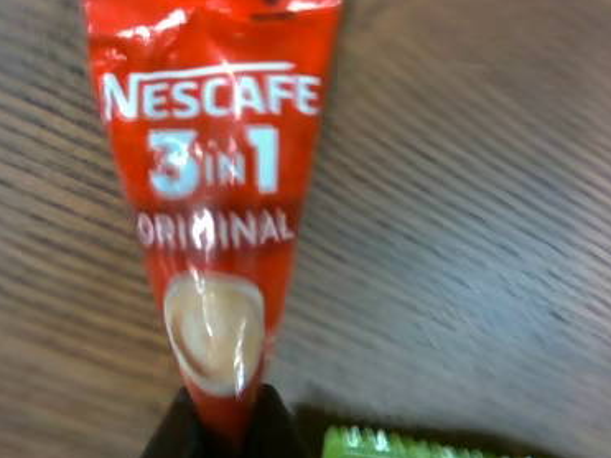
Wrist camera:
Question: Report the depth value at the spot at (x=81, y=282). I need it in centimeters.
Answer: Approx. 9 cm.

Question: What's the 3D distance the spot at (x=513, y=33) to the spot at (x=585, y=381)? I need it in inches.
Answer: Approx. 3 in.

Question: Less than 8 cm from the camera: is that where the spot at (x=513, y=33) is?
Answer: No.

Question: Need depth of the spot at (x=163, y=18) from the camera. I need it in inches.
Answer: Approx. 3 in.

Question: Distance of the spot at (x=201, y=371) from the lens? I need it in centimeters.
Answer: Approx. 8 cm.

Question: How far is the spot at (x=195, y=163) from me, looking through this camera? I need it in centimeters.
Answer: Approx. 8 cm.

